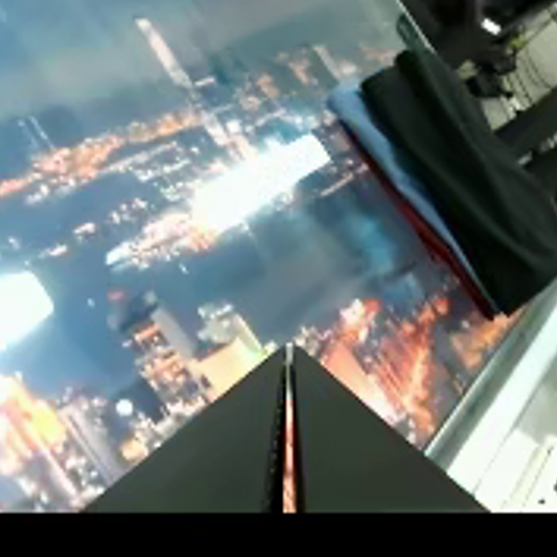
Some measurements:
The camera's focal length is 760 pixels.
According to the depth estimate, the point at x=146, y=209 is 69.4 cm from the camera.
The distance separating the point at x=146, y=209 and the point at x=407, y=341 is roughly 33.9 cm.
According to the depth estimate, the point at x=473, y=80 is 283.9 cm from the camera.
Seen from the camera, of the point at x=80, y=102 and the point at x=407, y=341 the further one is the point at x=407, y=341.
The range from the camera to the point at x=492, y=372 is 93.1 cm.
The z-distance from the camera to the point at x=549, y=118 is 228.2 cm.
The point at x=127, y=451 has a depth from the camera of 58.7 cm.
